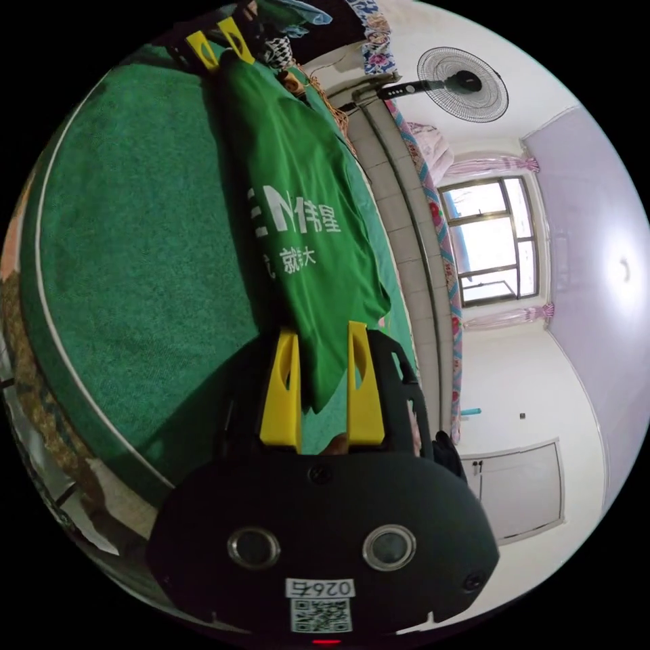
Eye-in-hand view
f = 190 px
Query: Order the spot at (443, 351) and the spot at (438, 242) by distance to the camera: which is closest? Reply in plain English.
Result: The spot at (438, 242) is in front.
Query: the depth at the spot at (465, 295)? Measure in m. Reply in plain English.
Result: Looks like 3.03 m.
Query: Can you tell me which is farther away, the spot at (441, 219) or the spot at (409, 275)? Reply in plain English.
Result: The spot at (409, 275) is further away.
Query: Estimate how far from the lens the spot at (447, 276) is. Measure in m. Reply in plain English.
Result: Approximately 1.34 m.
Query: what depth is the spot at (451, 296) at
Measure in m. Reply in plain English.
Result: 1.40 m or so.
